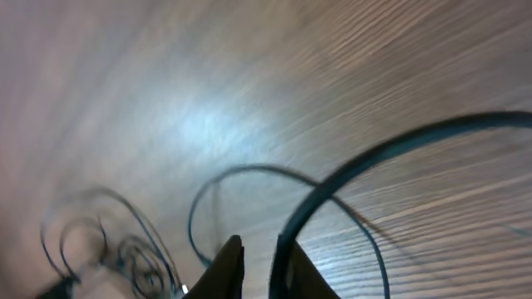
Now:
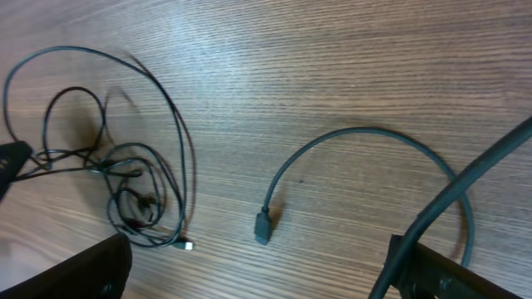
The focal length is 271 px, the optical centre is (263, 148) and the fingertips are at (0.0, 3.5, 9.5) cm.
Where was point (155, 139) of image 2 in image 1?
[133, 230]
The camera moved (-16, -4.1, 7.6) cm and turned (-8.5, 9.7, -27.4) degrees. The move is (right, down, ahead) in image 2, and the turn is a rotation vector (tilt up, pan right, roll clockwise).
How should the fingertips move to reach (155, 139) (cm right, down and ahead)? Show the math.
In image 1: (133, 230)
Lens distortion: small
Corrected for the turn = (133, 230) rotated by (8.5, -9.7, 27.4) degrees = (59, 110)
Disparity in x = 59 - 155 = -96 px
Pixels from centre = 59 - 263 = -204 px
Depth = (focal length · move right - pixels from centre · move ahead) / disparity = (271 · (-16) - (-204) · 7.6) / (-96) = (-4336 - (-1550.4)) / (-96) = -2785.6 / (-96) = 29.0 cm
Right of the camera = (x - centre x) · depth / focal length = (155 - 263) · 29.0 / 271 = -11.6 cm
Down from the camera = (y - centre y) · depth / focal length = (139 - 148) · 29.0 / 271 = -1.0 cm
Offset = (right, down, depth) - fingertips = (-11.6, -1.0, 29.0) - (0.0, 3.5, 9.5) = (-11.6, -4.5, 19.5) cm
Between the fingers? no
